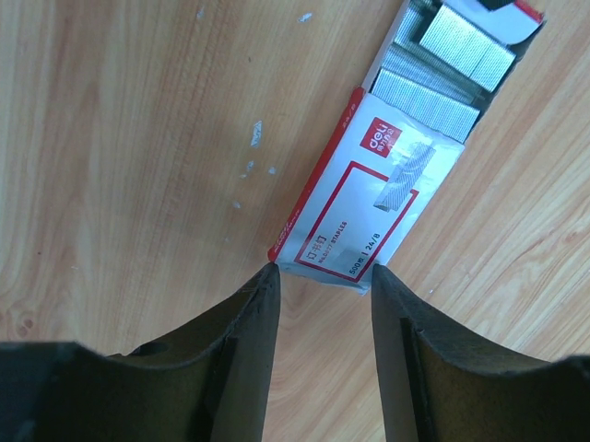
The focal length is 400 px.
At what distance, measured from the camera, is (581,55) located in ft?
0.401

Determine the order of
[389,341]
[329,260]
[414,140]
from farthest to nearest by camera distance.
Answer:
1. [329,260]
2. [414,140]
3. [389,341]

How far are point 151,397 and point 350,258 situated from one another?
0.339ft

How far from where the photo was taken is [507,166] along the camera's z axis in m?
0.141

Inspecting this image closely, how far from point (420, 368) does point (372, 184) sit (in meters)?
0.071

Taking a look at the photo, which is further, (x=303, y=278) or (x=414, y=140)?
(x=303, y=278)

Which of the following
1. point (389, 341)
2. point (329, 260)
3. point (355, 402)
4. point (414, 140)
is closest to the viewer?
point (389, 341)

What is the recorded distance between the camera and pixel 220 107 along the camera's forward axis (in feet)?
0.414

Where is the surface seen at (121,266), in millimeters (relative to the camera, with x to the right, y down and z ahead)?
(-64, 17, 154)

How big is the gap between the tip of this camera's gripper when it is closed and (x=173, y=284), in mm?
60

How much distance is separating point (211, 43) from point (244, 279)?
0.283 ft

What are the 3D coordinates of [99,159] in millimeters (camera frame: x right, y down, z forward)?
(-62, -20, 133)

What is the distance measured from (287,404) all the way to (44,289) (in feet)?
0.396

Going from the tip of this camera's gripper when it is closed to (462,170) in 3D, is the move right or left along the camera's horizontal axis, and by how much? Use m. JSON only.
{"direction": "right", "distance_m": 0.050}

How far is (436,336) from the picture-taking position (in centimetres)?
7.9

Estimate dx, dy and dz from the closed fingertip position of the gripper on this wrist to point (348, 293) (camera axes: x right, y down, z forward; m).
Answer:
(0.011, 0.012, 0.018)

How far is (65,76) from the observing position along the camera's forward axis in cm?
12.0

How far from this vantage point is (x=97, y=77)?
12.1 centimetres

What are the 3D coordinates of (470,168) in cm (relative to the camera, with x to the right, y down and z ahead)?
(6.4, -1.9, 14.1)

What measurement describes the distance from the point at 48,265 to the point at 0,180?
34mm

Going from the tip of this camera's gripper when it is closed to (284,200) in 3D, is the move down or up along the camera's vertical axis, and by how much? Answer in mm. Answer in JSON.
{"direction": "up", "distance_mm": 26}

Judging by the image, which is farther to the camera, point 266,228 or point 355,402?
point 355,402

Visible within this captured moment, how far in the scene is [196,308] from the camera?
166 millimetres

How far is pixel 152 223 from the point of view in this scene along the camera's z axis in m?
0.146

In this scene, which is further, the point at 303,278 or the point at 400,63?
the point at 303,278

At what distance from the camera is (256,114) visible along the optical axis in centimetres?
12.8
